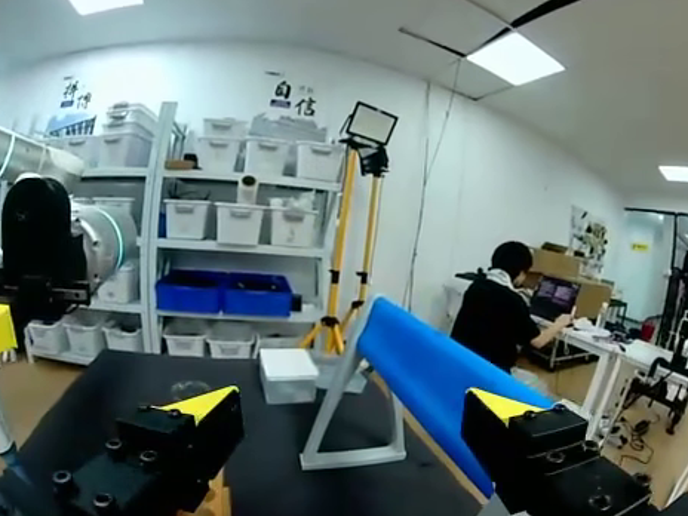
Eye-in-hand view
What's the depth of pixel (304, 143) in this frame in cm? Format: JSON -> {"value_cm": 180}
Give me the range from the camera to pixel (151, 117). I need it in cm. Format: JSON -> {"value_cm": 166}
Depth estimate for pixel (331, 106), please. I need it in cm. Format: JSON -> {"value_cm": 235}
